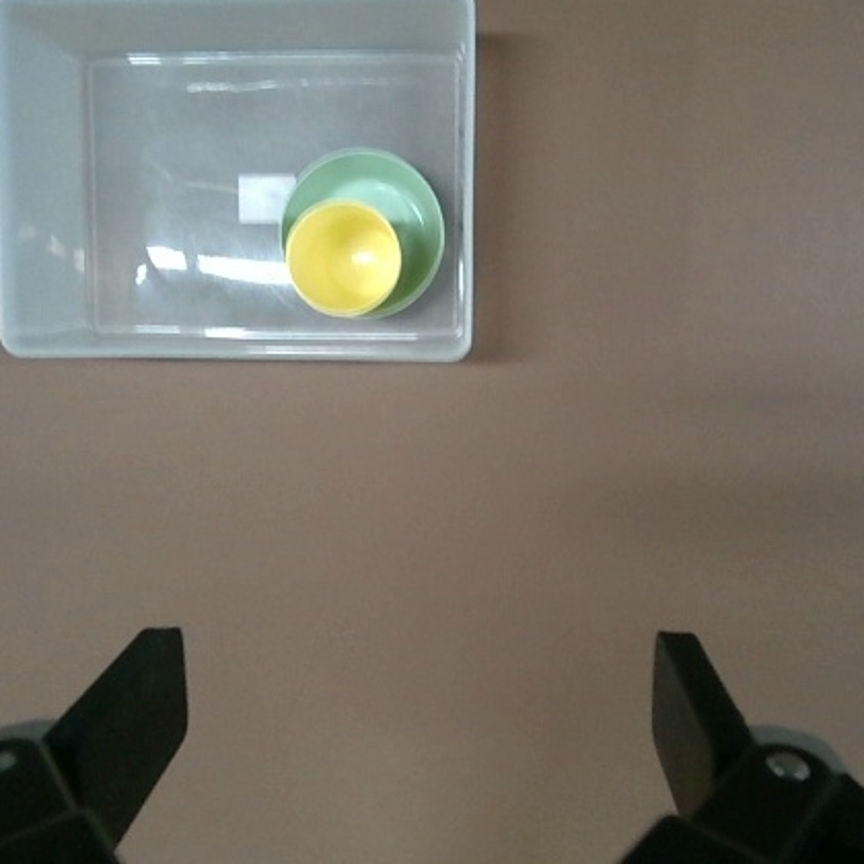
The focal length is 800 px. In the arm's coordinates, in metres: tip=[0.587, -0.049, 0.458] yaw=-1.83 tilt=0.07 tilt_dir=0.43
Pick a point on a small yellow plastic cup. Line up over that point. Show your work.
Small yellow plastic cup: pixel (342, 247)
Going straight down, the gripper lands at: (484, 437)
Gap right in the picture ~ -0.091 m
Gap up in the picture ~ 0.139 m
Picture right, in the arm's axes = (cos(yaw), sin(yaw)) = (cos(-1.83), sin(-1.83)) = (-0.256, -0.967)
Picture up, in the arm's axes = (-sin(yaw), cos(yaw)) = (0.967, -0.256)
Move = gap right * picture right + gap up * picture up = -0.091 * (-0.256, -0.967) + 0.139 * (0.967, -0.256) = (0.158, 0.052) m
Target = tip + move = (0.587, -0.049) + (0.158, 0.052) = (0.745, 0.003) m
Length of the move = sqrt(0.158**2 + 0.052**2) = 0.166 m
Lined up before the move (within 0.02 m)? 0.166 >= 0.02, so no
